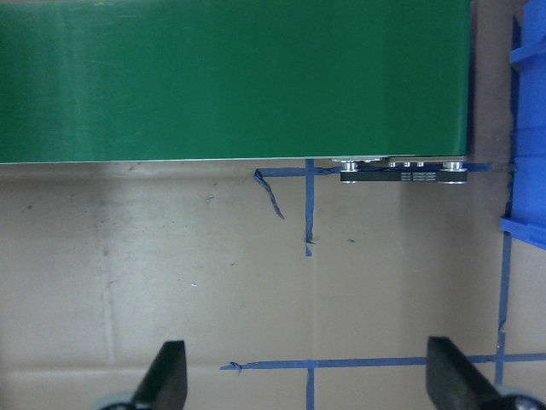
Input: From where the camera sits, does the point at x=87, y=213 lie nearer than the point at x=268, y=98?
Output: no
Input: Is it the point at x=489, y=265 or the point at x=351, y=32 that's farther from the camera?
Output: the point at x=489, y=265
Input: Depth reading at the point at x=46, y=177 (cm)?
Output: 45.9 cm
